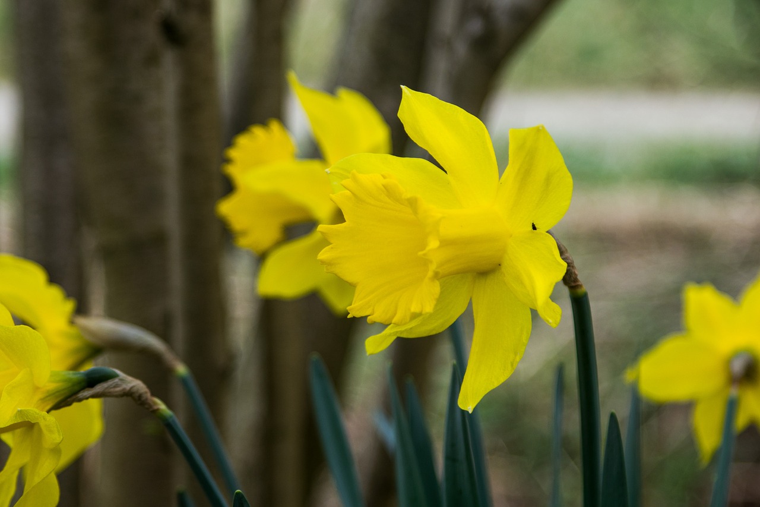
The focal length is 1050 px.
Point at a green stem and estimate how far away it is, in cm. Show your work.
Pixel: (208, 427)
Endpoints: (181, 366), (235, 491)
Span in the image = √((235 − 181)² + (491 − 366)²) = 136 px
Physical span ≈ 4.2 cm
Depth = focal length × physical span ÷ span in the image = 1050 × 4.2 ÷ 136 = 32.4 cm
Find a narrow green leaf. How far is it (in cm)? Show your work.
Pixel: (404, 454)
Endpoints: (389, 366), (413, 506)
Span in the image = √((413 − 389)² + (506 − 366)²) = 142 px
Physical span ≈ 4.3 cm
Depth = focal length × physical span ÷ span in the image = 1050 × 4.3 ÷ 142 = 31.8 cm
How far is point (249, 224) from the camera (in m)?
0.37
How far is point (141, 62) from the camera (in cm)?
39.7
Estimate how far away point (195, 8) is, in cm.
39.4
